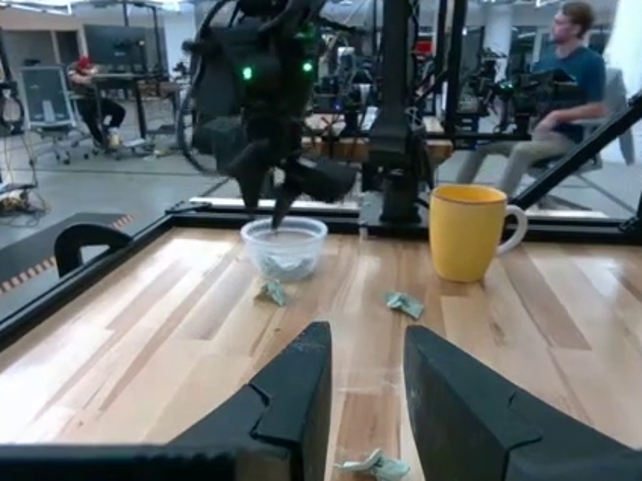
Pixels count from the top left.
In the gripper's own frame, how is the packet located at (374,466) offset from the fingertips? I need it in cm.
right by 2cm, down by 18cm and forward by 16cm
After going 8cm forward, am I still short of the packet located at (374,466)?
yes
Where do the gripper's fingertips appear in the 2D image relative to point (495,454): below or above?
above
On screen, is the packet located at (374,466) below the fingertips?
yes
